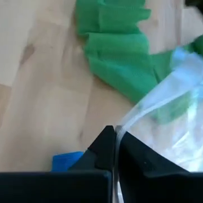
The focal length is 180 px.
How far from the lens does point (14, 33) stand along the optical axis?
0.679ft

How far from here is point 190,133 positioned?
9.89 inches

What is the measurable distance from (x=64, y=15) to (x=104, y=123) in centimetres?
14.9

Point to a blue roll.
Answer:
(67, 160)

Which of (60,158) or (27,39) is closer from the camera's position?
(60,158)

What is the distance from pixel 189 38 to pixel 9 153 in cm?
31.2

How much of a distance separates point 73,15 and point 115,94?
119 millimetres

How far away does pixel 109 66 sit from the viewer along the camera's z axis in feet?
0.73

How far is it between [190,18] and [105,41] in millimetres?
186

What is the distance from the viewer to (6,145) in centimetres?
17.9

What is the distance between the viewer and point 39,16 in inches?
8.74

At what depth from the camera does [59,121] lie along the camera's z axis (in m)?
0.20

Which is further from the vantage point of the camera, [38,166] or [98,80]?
[98,80]

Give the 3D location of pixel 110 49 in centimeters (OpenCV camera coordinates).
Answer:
(1.2, -6.6, 23.3)

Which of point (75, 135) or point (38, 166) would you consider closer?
point (38, 166)

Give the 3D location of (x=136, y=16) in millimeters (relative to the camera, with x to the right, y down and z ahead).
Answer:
(50, -121, 258)

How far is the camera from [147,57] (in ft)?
0.85

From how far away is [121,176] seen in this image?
0.08 metres
